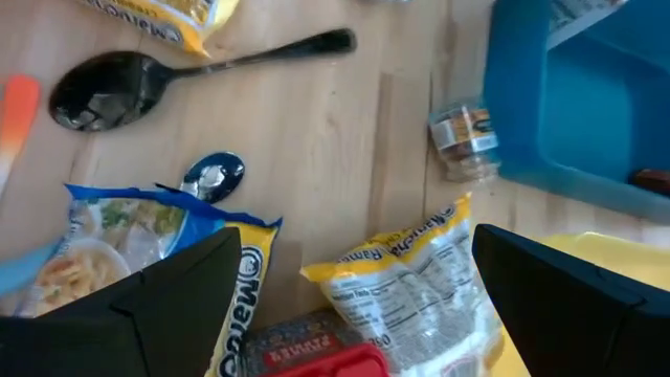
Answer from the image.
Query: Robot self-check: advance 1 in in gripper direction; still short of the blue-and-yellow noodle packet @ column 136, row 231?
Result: Yes
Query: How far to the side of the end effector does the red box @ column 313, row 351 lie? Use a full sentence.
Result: I need to move sideways to line up with the red box @ column 313, row 351, and the move is 0.8 in left.
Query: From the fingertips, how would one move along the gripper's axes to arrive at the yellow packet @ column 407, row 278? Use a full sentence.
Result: The arm brings its fingertips to the yellow packet @ column 407, row 278 by translating the gripper 1.3 in right, 2.5 in down and 2.8 in forward.
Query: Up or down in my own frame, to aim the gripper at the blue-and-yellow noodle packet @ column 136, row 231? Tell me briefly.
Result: The gripper should go down.
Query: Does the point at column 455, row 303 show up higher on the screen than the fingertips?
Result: No.
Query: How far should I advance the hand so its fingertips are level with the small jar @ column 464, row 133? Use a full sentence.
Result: Projected onto the approach axis, the distance from the fingertips to the small jar @ column 464, row 133 comes to 5.5 in.
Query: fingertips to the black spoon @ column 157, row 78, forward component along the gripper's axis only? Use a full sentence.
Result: Depth-wise, along the approach, the black spoon @ column 157, row 78 lies in front of the fingers by 4.7 in.
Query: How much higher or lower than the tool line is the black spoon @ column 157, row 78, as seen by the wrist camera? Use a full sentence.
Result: The tool-frame vertical offset from the gripper line to the black spoon @ column 157, row 78 comes out to 1.8 in up.
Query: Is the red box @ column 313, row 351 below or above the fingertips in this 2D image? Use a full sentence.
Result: The red box @ column 313, row 351 appears below the fingertips in the 2D image.
